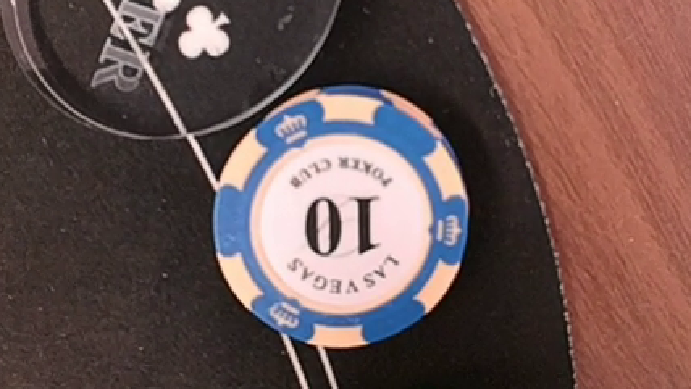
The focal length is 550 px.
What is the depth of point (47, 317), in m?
0.08
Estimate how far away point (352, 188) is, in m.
0.08
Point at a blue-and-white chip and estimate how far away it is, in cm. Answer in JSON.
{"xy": [343, 213], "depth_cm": 8.3}
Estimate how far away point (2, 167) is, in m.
0.08
